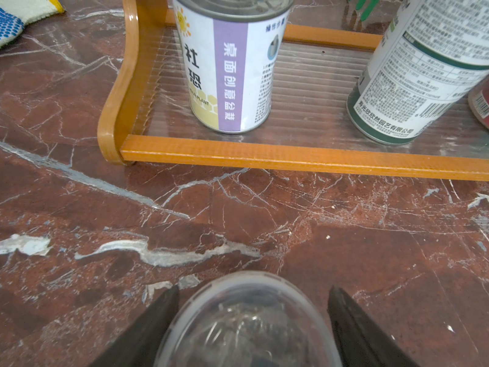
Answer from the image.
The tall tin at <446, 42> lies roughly 175mm from the fingertips.
